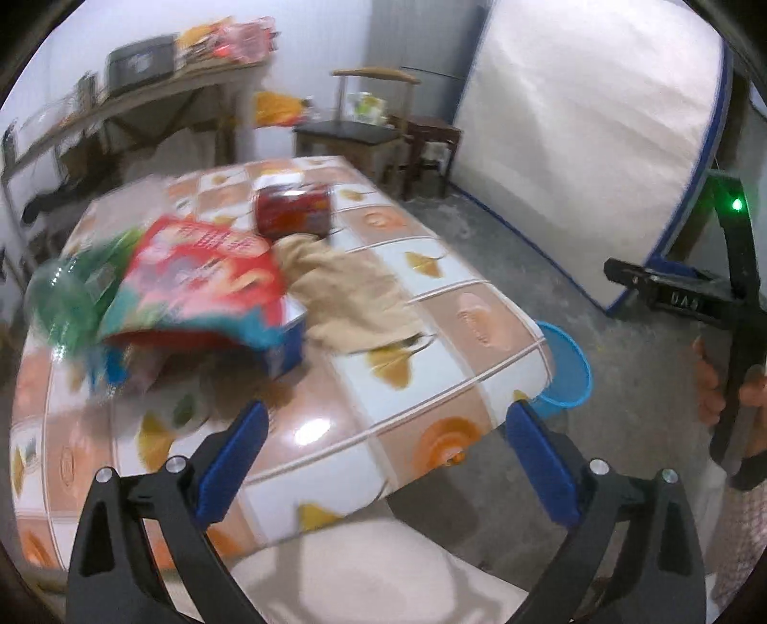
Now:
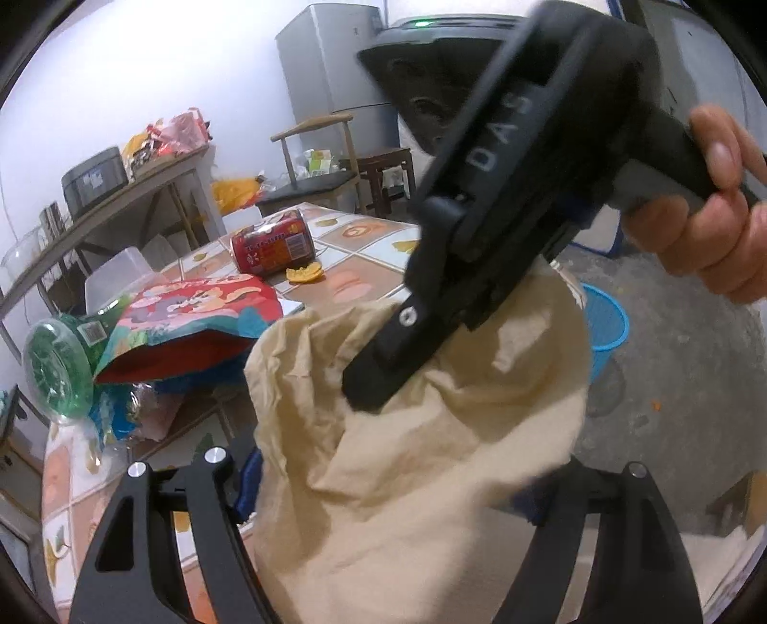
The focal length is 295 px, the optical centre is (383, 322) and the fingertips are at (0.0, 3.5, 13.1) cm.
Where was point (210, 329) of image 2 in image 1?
[216, 333]
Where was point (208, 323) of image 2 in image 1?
[216, 325]
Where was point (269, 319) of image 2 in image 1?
[271, 324]
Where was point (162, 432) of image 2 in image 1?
[149, 381]
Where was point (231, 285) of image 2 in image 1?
[244, 261]
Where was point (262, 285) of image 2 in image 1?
[273, 266]
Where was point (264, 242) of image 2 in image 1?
[287, 209]
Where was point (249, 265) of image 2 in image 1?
[266, 227]
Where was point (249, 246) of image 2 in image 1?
[271, 208]
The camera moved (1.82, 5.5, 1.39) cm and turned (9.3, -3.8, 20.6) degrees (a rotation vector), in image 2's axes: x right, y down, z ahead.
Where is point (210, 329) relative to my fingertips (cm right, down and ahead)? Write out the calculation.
Match in image 1: (216, 333)
Lens distortion: large, but it mostly cancels out here
Without the rotation = (216, 333) rotated by (-9.3, 3.8, -20.6) degrees = (258, 435)
Shift in y = 435 − 329 = 106 px
Pixels from centre = 435 − 322 = 113 px
Depth = (focal length × move down − pixels from centre × move ahead) / shift = (295 × 5.5 − 113 × 1.39) / 106 = (1622.5 − 157.07) / 106 = 1465.43 / 106 = 13.8 cm
Right of the camera ≈ -9.3 cm
Down from the camera ≈ 0.4 cm
From the fingertips = (right, down, depth) − fingertips = (-9.3, 0.4, 13.8) − (0.0, 3.5, 13.1) = (-9.3, -3.1, 0.7) cm
Between the fingers? no
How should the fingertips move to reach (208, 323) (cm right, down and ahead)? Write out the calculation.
Match in image 1: (216, 325)
Lens distortion: large, but it mostly cancels out here
Without the rotation = (216, 325) rotated by (-9.3, 3.8, -20.6) degrees = (256, 427)
Shift in y = 427 − 323 = 104 px
Pixels from centre = 427 − 322 = 105 px
Depth = (focal length × move down − pixels from centre × move ahead) / shift = (295 × 5.5 − 105 × 1.39) / 104 = (1622.5 − 145.95) / 104 = 1476.55 / 104 = 14.2 cm
Right of the camera ≈ -9.7 cm
Down from the camera ≈ 0.0 cm
From the fingertips = (right, down, depth) − fingertips = (-9.7, 0.0, 14.2) − (0.0, 3.5, 13.1) = (-9.7, -3.5, 1.1) cm
Between the fingers? no
